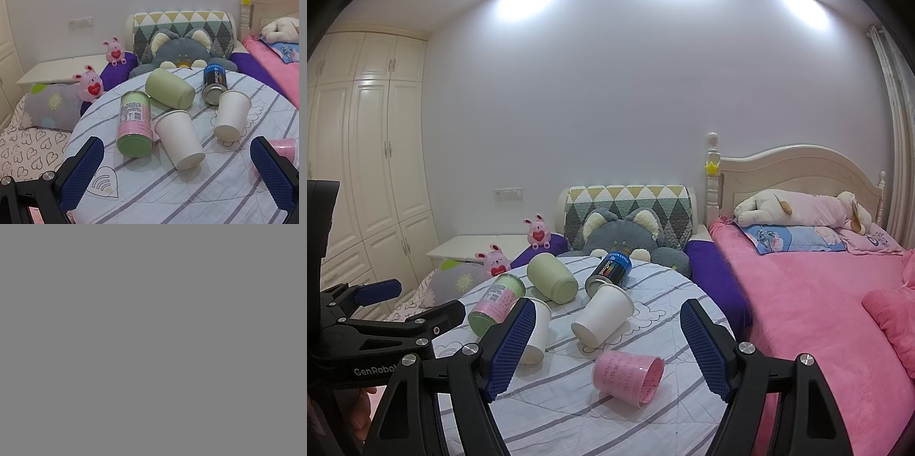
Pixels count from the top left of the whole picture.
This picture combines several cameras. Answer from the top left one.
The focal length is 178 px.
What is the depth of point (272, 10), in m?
1.104
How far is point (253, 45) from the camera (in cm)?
113.7
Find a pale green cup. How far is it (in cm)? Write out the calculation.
Location: (170, 90)
Opposite edges: (148, 77), (192, 102)
Span in the image = √((192 - 148)² + (102 - 77)²) = 51 px
True span ≈ 11.8 cm
Distance = focal length × true span / span in the image = 178 × 11.8 / 51 = 41.2 cm
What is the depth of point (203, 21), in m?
1.081
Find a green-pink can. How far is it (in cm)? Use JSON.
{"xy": [134, 125], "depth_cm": 28.2}
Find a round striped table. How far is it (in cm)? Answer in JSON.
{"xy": [180, 208], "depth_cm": 21.2}
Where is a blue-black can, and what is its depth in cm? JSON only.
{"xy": [214, 84], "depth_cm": 39.0}
